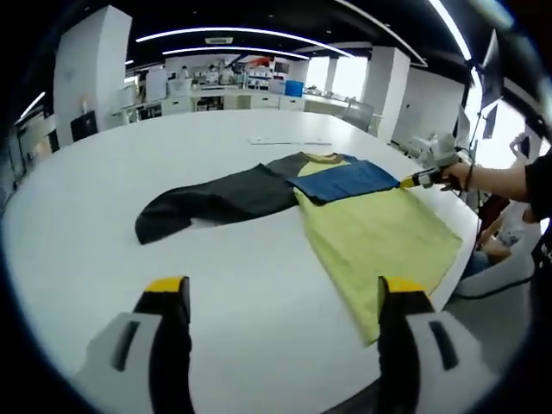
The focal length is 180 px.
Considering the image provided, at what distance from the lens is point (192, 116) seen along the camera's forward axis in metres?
0.789

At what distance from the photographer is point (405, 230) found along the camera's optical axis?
0.294 metres

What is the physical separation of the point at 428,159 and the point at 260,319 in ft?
9.415

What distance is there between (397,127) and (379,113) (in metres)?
1.066

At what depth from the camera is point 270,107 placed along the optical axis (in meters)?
2.200

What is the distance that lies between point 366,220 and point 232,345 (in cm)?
28.1

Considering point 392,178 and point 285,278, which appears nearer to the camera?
point 285,278

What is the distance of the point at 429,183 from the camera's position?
0.353 m

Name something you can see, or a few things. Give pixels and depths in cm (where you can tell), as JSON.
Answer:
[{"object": "long-sleeved shirt", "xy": [345, 207], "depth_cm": 32.5}, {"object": "thin pale strip", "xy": [289, 141], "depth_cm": 57.6}, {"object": "white table", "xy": [103, 216]}, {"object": "dark grey sleeve", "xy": [211, 203], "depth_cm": 24.5}]

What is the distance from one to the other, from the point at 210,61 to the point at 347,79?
13.868 feet

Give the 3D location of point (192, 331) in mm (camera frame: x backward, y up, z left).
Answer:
(-133, -123, 89)

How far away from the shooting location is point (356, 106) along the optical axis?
8.073 feet

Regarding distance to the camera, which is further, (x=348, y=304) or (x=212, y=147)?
(x=212, y=147)

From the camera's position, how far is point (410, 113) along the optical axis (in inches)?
132.81

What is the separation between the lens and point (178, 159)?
400 mm

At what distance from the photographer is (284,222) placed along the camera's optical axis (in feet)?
0.916

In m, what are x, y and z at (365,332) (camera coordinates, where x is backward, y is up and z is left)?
(-0.150, -0.137, -0.090)
